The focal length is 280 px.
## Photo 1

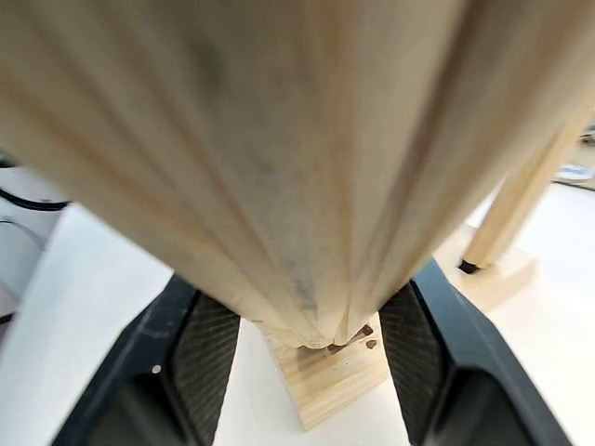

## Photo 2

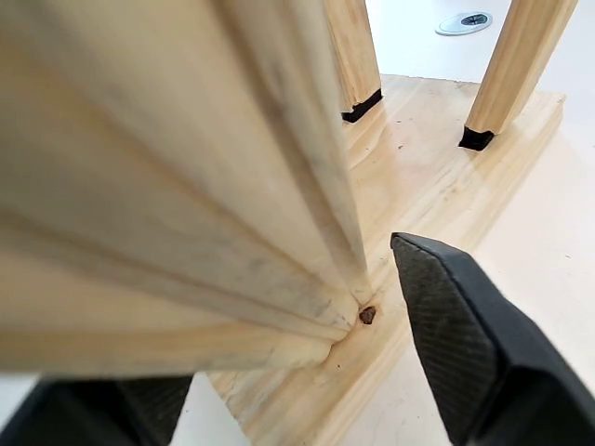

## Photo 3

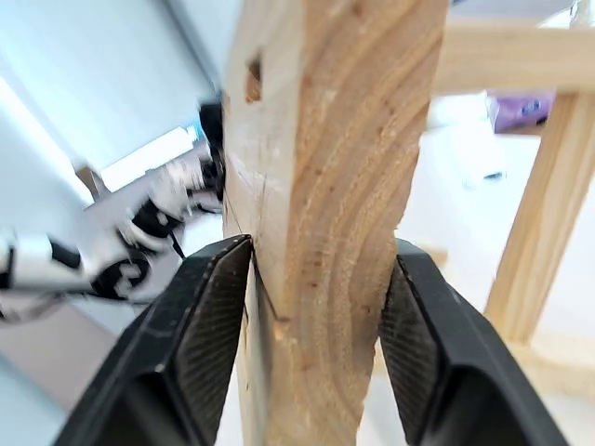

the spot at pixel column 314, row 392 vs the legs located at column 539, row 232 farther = legs located at column 539, row 232
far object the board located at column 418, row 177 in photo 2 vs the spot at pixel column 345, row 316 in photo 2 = board located at column 418, row 177 in photo 2
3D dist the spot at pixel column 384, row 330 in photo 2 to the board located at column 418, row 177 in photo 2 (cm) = 10.0
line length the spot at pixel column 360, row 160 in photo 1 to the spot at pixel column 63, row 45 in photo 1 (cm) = 4.3
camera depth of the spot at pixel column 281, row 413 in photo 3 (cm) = 8.0
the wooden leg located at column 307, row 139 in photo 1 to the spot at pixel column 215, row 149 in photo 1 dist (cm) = 1.5
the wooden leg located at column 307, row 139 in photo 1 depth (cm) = 4.2
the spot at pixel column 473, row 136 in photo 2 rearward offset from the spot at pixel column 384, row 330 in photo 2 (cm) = 6.0
